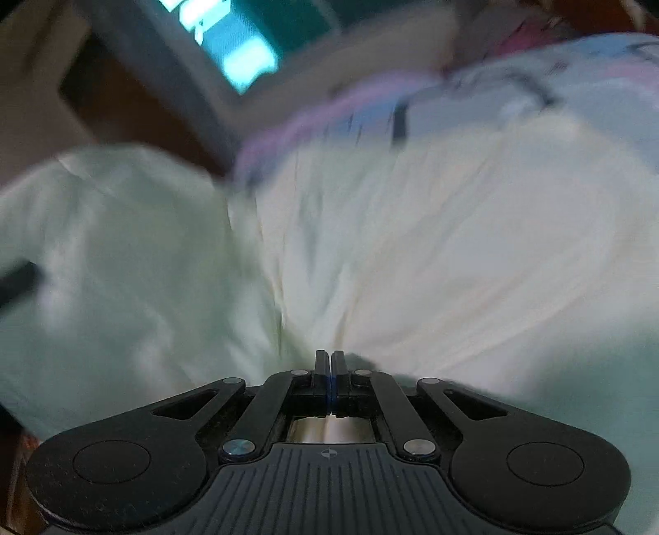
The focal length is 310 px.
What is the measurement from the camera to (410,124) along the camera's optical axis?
42.9cm

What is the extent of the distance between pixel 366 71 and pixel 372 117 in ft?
4.330

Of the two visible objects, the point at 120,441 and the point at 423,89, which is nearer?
the point at 120,441

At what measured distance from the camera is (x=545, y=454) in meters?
0.046

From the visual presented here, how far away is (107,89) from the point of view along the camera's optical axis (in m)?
1.463

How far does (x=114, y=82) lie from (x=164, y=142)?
2.240 ft

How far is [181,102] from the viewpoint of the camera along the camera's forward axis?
153.0cm

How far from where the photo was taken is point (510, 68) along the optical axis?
38.4cm

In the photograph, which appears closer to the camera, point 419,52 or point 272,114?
point 419,52

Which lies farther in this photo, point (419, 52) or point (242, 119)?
point (242, 119)

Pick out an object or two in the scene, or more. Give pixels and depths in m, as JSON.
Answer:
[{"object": "dark wooden door", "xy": [124, 119], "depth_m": 1.673}]

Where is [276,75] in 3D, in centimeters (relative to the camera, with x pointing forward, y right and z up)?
(155.5, -33.5, 129.3)

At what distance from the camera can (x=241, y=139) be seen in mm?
1861

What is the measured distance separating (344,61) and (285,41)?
39.1 centimetres

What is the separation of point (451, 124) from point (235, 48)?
6.035ft

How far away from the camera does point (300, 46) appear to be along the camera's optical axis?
143.1cm

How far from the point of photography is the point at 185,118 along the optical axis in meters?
1.629

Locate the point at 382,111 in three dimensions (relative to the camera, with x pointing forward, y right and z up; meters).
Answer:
(0.536, 0.101, 0.345)
